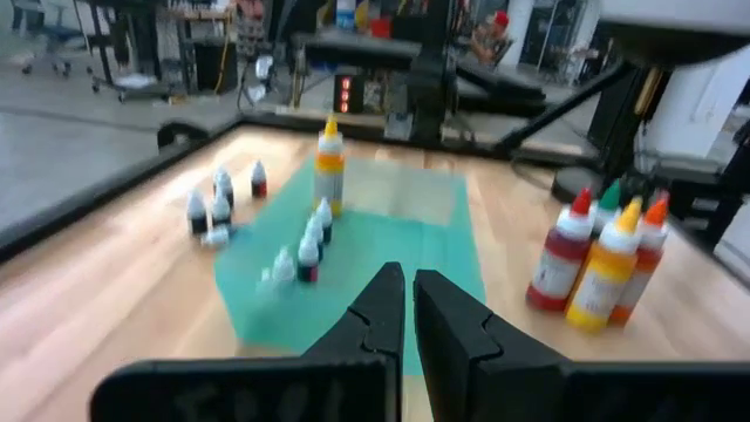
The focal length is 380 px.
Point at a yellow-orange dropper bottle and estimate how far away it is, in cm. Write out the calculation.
Location: (613, 258)
Opposite edges: (584, 329), (636, 197)
Size in pixels = √((636 - 584)² + (329 - 197)²) = 142 px
Physical size ≈ 13.3 cm
Distance from the camera = focal length × physical size / size in pixels = 380 × 13.3 / 142 = 35.6 cm
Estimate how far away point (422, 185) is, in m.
0.538
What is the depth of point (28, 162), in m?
2.015
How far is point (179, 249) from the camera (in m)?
0.410
